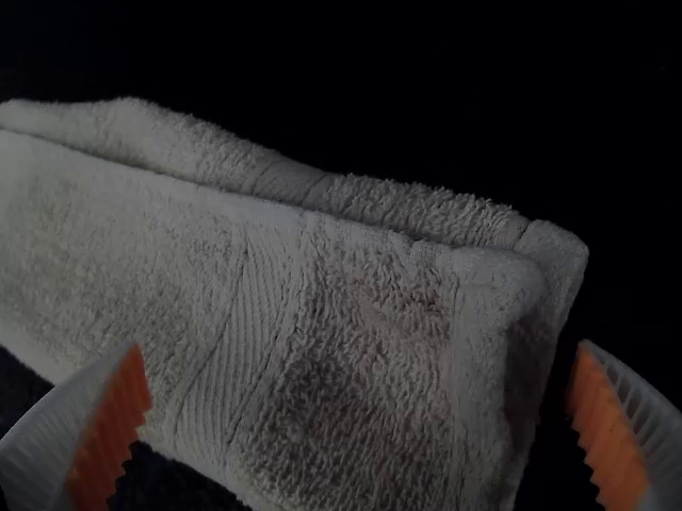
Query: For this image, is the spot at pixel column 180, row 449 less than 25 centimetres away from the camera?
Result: yes
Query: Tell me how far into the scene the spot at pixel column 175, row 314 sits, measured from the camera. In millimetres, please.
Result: Maybe 165 millimetres.
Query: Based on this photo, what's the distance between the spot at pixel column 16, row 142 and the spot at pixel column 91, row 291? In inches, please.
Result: They're about 4.0 inches apart.
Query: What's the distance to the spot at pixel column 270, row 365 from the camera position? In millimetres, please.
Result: 143 millimetres, roughly.
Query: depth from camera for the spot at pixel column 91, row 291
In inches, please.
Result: 7.3 inches or so.
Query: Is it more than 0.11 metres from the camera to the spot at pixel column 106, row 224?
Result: yes
